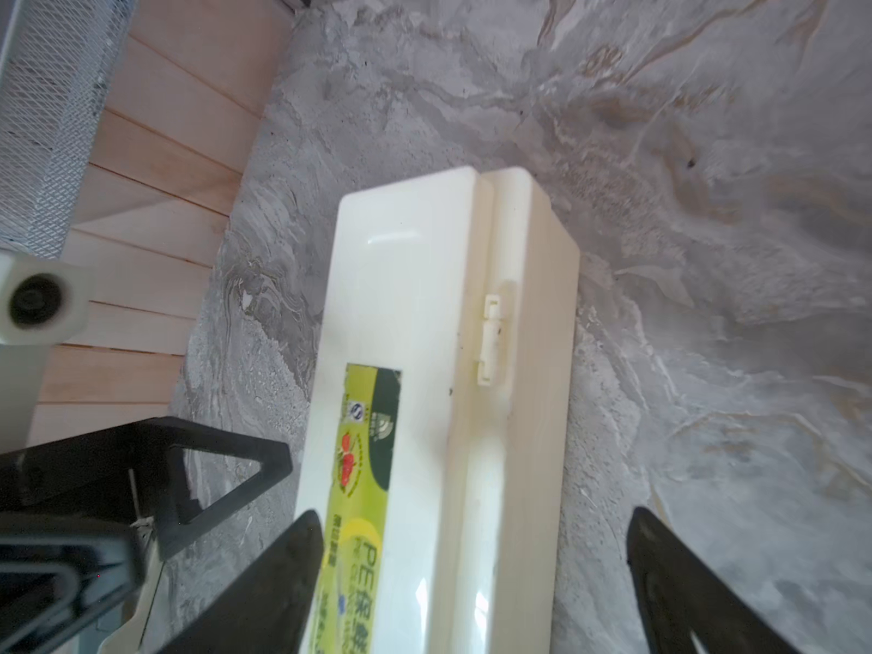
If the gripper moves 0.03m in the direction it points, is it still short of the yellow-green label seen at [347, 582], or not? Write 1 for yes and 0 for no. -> 0
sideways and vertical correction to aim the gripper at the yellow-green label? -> I'd say 0.048m left and 0.049m down.
